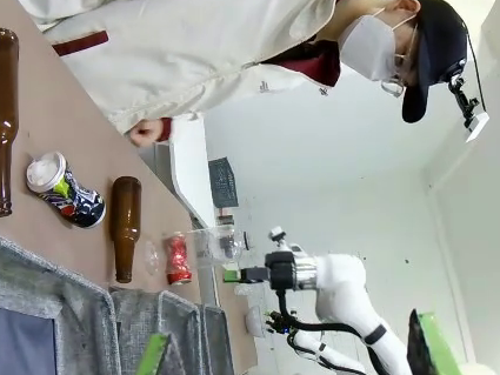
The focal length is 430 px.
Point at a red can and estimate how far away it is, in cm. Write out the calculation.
Pixel: (178, 260)
Opposite edges: (172, 236), (180, 283)
Span in pixels = √((180 - 172)² + (283 - 236)²) = 48 px
Actual span ≈ 11.9 cm
Depth = focal length × actual span / span in pixels = 430 × 11.9 / 48 = 106.6 cm
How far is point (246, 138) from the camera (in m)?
3.190
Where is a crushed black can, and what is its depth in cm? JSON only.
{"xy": [65, 192], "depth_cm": 47.1}
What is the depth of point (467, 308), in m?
3.344
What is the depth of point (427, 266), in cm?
361.4
